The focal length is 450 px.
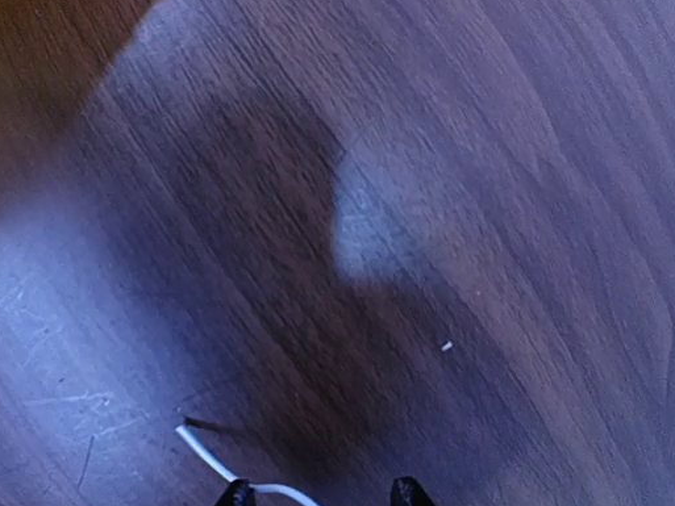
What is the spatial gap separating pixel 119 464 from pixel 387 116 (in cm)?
11.6

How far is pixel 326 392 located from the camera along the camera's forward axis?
0.108 meters

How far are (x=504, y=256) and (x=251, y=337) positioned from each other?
67mm

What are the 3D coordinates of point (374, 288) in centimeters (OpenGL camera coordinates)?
(0.9, -0.9, -10.7)

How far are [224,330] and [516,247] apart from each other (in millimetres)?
77

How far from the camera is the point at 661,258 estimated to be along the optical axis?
117 millimetres

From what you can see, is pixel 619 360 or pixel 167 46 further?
pixel 619 360

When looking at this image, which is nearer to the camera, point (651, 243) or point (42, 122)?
point (42, 122)

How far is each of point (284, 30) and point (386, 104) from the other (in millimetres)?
31

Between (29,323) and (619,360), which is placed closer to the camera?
(29,323)

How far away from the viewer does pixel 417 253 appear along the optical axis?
0.107 metres

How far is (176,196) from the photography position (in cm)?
10.0

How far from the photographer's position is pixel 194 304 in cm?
10.2

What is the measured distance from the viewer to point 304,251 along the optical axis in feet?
0.343

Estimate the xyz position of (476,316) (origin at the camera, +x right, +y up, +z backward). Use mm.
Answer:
(36, -16, -111)

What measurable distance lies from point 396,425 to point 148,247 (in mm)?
77

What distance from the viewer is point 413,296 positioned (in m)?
0.108

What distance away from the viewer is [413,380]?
11.0 cm

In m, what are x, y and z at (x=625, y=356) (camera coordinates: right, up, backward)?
(0.091, -0.032, -0.118)

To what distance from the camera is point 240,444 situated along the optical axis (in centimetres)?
10.6

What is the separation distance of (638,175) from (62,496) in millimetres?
199
